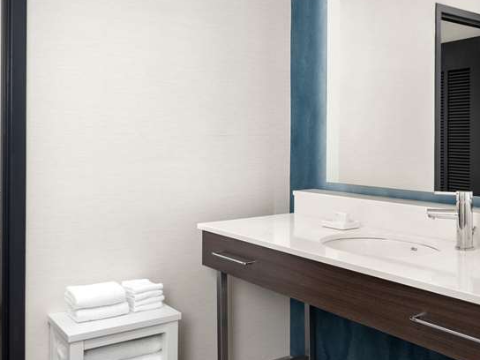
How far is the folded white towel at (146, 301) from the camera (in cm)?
221.9
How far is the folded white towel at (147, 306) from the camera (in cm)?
221.9
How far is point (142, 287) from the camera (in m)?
2.20
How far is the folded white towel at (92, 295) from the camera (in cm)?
211.9
